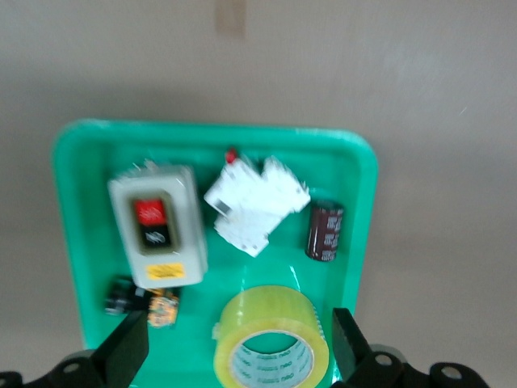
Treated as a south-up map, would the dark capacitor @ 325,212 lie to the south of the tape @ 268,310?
yes
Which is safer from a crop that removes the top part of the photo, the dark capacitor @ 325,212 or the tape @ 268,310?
the tape
